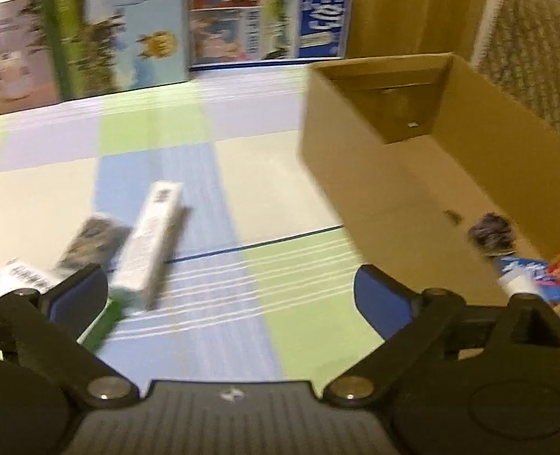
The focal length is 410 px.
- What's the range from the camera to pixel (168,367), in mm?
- 318mm.
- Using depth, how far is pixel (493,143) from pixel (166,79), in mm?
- 479mm.
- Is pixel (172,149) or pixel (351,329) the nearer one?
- Pixel (351,329).
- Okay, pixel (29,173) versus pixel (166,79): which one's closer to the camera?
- Pixel (29,173).
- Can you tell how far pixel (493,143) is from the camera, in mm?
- 459mm.
